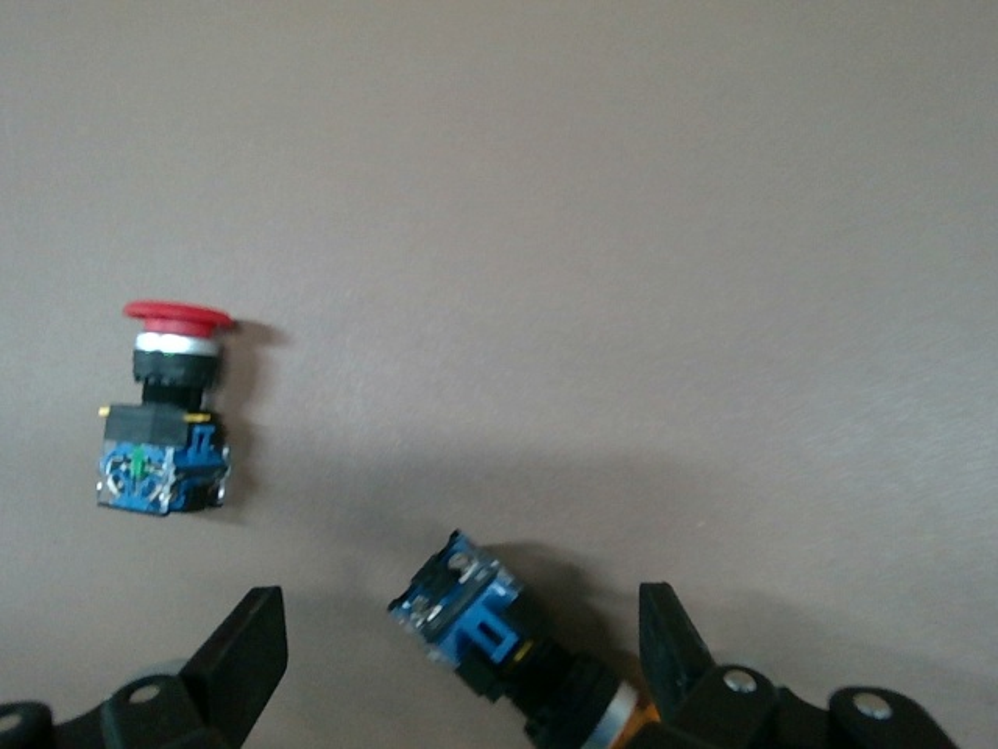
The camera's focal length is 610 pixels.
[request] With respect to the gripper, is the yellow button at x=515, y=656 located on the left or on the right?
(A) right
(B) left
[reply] A
